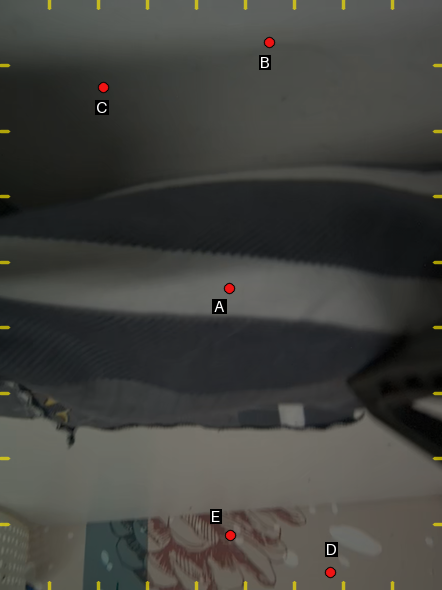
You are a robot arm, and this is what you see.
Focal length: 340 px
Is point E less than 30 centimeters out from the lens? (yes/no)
no

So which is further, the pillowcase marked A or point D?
point D

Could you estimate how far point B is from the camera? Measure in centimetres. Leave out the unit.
7.9

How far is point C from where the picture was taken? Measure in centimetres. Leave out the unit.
8.5

